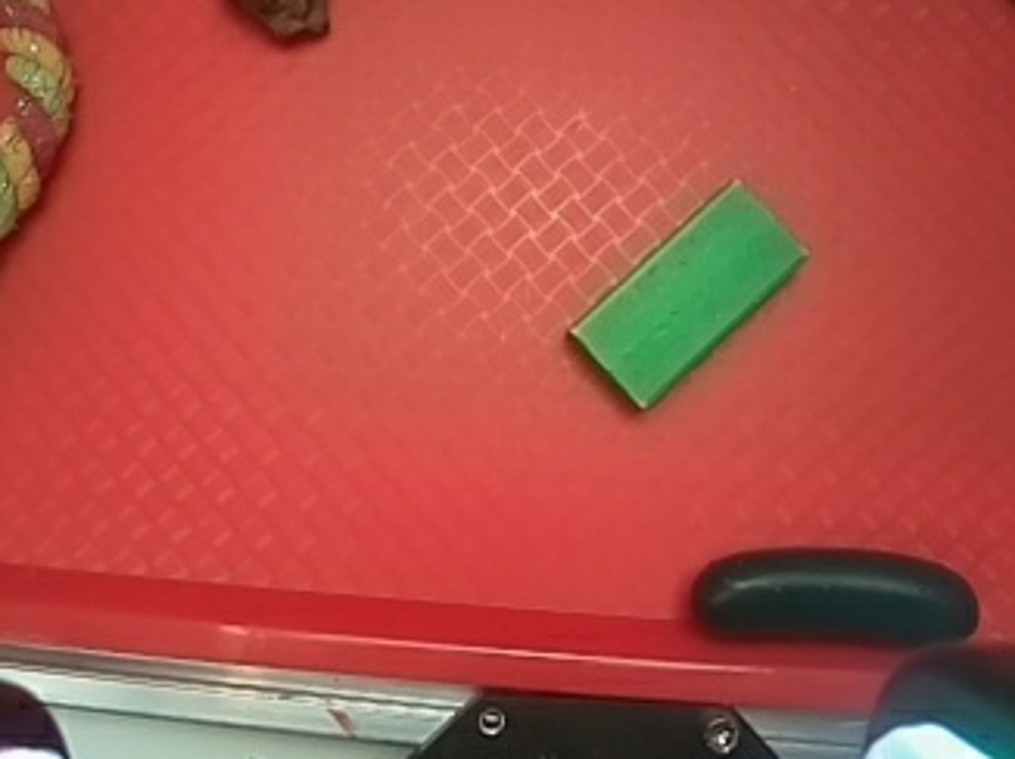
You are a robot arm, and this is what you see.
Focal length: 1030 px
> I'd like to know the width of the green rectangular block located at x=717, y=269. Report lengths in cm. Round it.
3 centimeters, roughly.
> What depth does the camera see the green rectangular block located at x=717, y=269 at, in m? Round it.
It's about 0.29 meters away.
